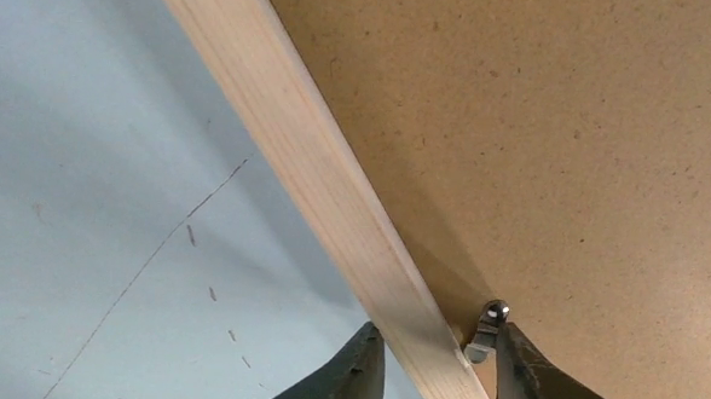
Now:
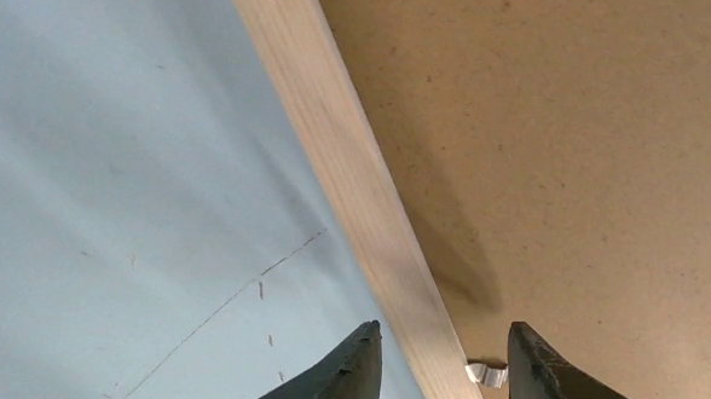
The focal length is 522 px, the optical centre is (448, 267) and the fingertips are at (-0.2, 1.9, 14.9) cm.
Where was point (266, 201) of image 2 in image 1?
[176, 128]
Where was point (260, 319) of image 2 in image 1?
[196, 269]
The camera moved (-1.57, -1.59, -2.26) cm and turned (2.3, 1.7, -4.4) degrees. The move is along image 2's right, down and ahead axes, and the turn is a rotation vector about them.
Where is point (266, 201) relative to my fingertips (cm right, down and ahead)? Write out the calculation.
Match in image 1: (176, 128)
Lens distortion: small
Corrected for the turn = (176, 128) rotated by (-2.3, -1.7, 4.4) degrees = (170, 127)
Shift in x = 170 - 266 = -96 px
Pixels from centre = 170 - 448 = -278 px
Depth = (focal length * move right - pixels from centre * move ahead) / shift = (522 * (-1.57) - (-278) * (-2.26)) / (-96) = (-819.54 - 628.28) / (-96) = -1447.82 / (-96) = 15.1 cm
Right of the camera = (x - centre x) * depth / focal length = (266 - 448) * 15.1 / 522 = -5.3 cm
Down from the camera = (y - centre y) * depth / focal length = (201 - 267) * 15.1 / 522 = -1.9 cm
From the fingertips = (right, down, depth) - fingertips = (-5.3, -1.9, 15.1) - (-0.2, 1.9, 14.9) = (-5.1, -3.8, 0.2) cm
Is that point where the fingertips would close? no
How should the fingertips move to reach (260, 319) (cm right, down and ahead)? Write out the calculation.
Match in image 1: (196, 269)
Lens distortion: small
Corrected for the turn = (196, 269) rotated by (-2.3, -1.7, 4.4) degrees = (176, 270)
Shift in x = 176 - 260 = -84 px
Pixels from centre = 176 - 448 = -272 px
Depth = (focal length * move right - pixels from centre * move ahead) / shift = (522 * (-1.57) - (-272) * (-2.26)) / (-84) = (-819.54 - 614.72) / (-84) = -1434.26 / (-84) = 17.1 cm
Right of the camera = (x - centre x) * depth / focal length = (260 - 448) * 17.1 / 522 = -6.2 cm
Down from the camera = (y - centre y) * depth / focal length = (319 - 267) * 17.1 / 522 = 1.7 cm
From the fingertips = (right, down, depth) - fingertips = (-6.2, 1.7, 17.1) - (-0.2, 1.9, 14.9) = (-6.0, -0.2, 2.2) cm
Is that point where the fingertips would close? no
